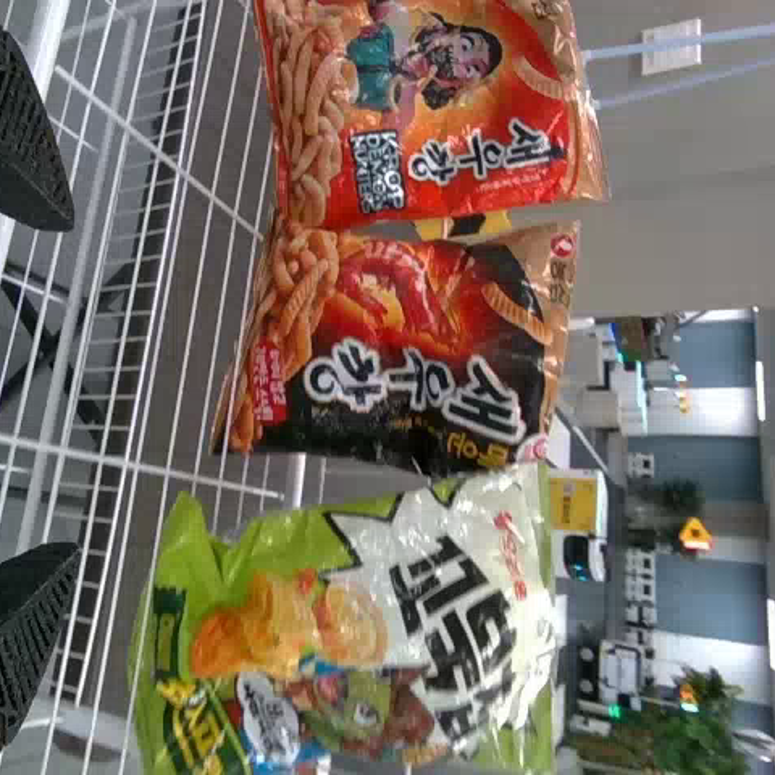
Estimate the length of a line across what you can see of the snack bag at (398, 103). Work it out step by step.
Actual span ≈ 19.6 cm
Endpoints: (275, 117), (584, 83)
Span in pixels = √((584 - 275)² + (117 - 83)²) = 311 px
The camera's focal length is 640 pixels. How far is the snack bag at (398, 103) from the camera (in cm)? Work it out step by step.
Depth = focal length · actual span / span in pixels = 640 · 19.6 / 311 = 40.3 cm
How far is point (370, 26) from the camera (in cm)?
39.9
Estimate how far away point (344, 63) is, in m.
0.40
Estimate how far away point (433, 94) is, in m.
0.41
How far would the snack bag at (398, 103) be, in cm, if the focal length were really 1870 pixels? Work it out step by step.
Depth = focal length · actual span / span in pixels = 1870 · 19.6 / 311 = 117.9 cm
